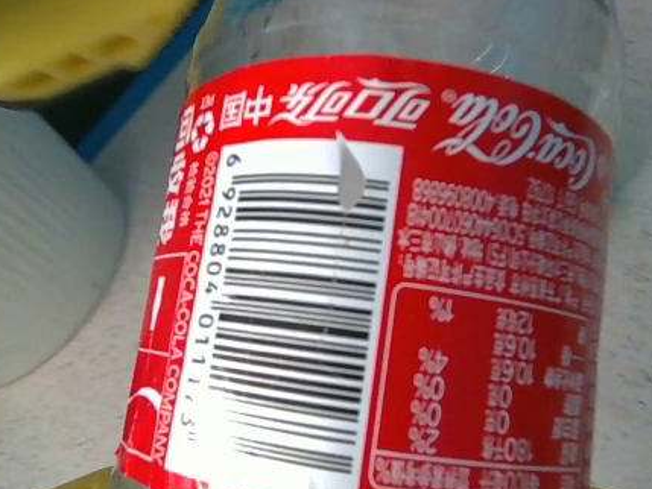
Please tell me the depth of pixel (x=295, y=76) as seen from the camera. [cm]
6.1 centimeters
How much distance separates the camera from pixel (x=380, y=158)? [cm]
5.7 centimeters
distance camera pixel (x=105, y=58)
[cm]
14.9 centimeters
